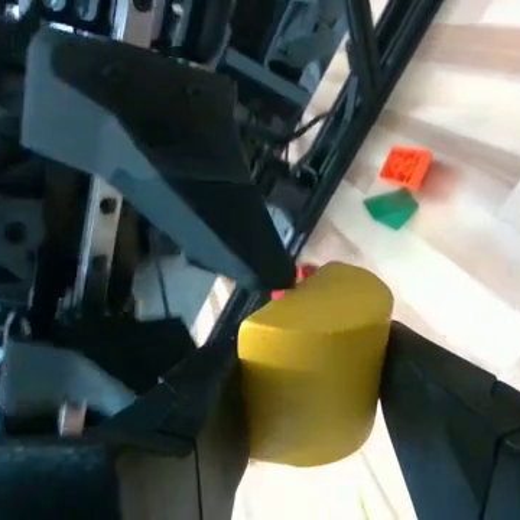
width (the yellow block at (314, 337)) ... 27 mm
real length of the yellow block at (314, 337) ... 42 mm
the orange block at (408, 165) / the yellow block at (314, 337) distance ... 353 mm
the orange block at (408, 165) distance from viewpoint ... 401 mm
the yellow block at (314, 337) depth from viewpoint ... 81 mm
